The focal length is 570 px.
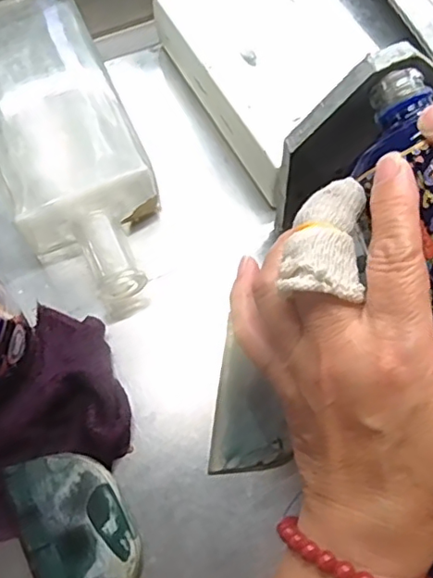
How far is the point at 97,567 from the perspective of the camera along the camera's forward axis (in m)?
0.29

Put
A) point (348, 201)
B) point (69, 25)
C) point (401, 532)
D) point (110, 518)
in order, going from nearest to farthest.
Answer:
point (401, 532)
point (348, 201)
point (110, 518)
point (69, 25)

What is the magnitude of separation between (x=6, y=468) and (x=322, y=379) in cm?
19.2

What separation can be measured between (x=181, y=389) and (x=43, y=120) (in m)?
0.19

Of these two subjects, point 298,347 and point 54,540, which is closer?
point 298,347

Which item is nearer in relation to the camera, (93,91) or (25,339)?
(25,339)

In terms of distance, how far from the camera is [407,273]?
0.674 ft

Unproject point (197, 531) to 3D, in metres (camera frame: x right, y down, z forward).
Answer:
(-0.010, 0.131, 0.309)

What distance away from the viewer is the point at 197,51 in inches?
14.76

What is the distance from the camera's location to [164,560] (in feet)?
0.99

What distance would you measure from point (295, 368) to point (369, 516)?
6.0 centimetres

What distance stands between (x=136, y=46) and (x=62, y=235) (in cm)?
17.8

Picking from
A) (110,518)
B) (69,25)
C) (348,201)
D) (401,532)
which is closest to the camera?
(401,532)

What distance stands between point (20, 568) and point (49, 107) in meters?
0.27

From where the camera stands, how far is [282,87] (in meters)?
0.36

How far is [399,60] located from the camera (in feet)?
0.85

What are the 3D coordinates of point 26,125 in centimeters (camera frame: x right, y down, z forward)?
(-11.7, -10.1, 35.2)

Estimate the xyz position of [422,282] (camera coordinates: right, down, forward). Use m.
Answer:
(0.074, -0.002, 0.206)

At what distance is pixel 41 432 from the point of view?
31.4 cm

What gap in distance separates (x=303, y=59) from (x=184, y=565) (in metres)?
0.31

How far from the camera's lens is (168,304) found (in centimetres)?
36.7

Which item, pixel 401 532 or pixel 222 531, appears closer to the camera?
pixel 401 532

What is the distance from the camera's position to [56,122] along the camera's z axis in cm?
35.3
